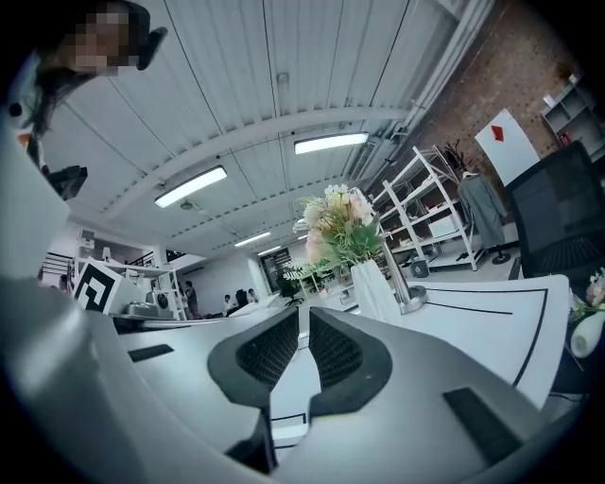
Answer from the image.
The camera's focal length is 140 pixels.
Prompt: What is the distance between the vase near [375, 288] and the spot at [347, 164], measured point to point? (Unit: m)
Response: 3.47

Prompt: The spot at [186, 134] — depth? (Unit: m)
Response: 1.17

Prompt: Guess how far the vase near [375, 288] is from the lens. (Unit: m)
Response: 0.23

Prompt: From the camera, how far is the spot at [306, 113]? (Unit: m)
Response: 1.55

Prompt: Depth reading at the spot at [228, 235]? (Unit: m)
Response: 4.22

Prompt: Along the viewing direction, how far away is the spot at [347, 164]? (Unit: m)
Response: 3.08

